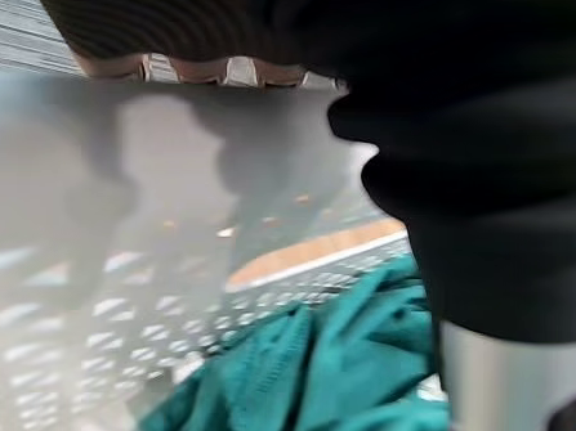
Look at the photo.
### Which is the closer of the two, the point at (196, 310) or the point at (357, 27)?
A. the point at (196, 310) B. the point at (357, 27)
B.

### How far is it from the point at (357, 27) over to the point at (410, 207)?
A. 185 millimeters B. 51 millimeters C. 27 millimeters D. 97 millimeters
C.

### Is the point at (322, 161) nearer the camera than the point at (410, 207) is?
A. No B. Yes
A.

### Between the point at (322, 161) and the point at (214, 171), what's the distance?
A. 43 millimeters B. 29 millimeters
B.

